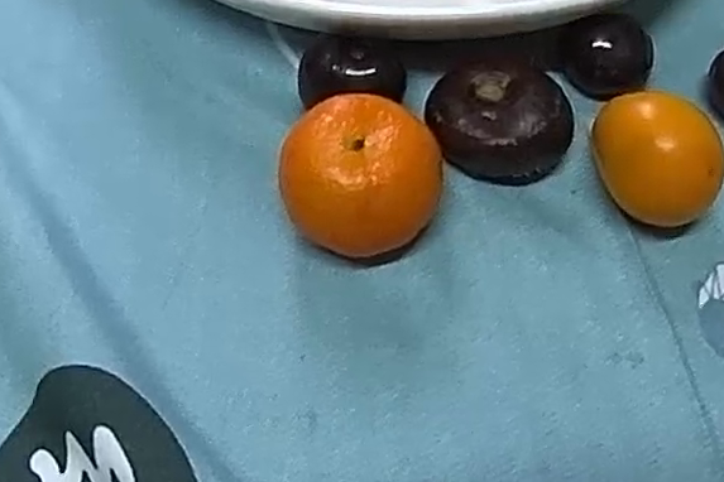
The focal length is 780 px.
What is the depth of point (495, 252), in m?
0.22
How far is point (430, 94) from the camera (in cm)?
23.0
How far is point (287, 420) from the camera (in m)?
0.20
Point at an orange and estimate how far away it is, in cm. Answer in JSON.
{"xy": [363, 164], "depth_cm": 19.8}
